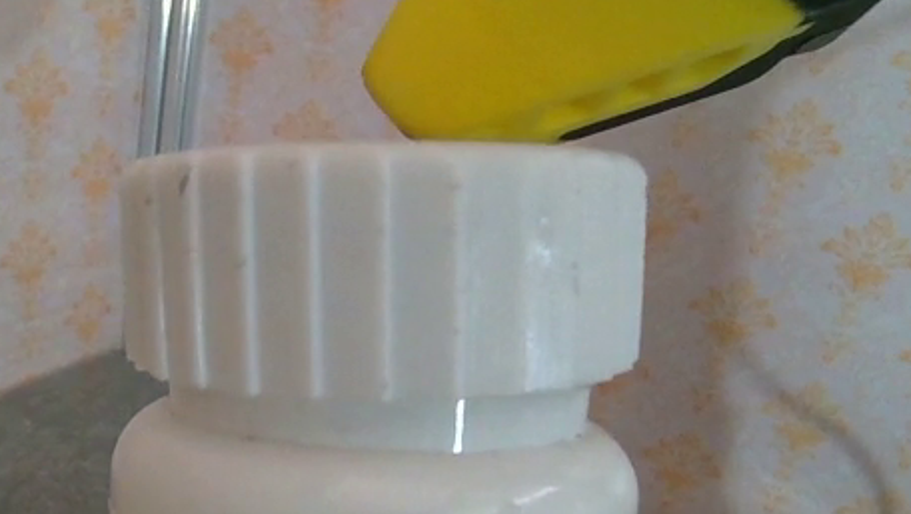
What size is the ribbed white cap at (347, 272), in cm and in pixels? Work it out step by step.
Physical size ≈ 4.0 cm
Endpoints: (126, 272), (642, 272)
Apparent size = 642 - 126 = 516 px
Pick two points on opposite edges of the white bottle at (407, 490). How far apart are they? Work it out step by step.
Physical size ≈ 4.1 cm
Endpoints: (112, 482), (635, 497)
Apparent size = √((635 - 112)² + (497 - 482)²) = 523 px
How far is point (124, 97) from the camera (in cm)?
65.0
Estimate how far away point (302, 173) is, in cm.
5.0
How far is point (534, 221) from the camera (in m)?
0.051
